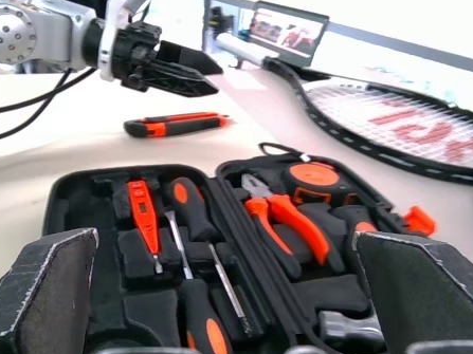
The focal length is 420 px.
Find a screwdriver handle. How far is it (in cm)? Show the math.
Pixel: (186, 200)
Opposite edges: (178, 217), (206, 203)
Size in pixels = √((206 − 178)² + (217 − 203)²) = 31 px
Physical size ≈ 2.8 cm
Depth = focal length × physical size / size in pixels = 420 × 2.8 / 31 = 37.9 cm
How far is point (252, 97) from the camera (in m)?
0.70
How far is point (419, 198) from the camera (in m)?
0.46
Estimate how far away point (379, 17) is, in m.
0.98
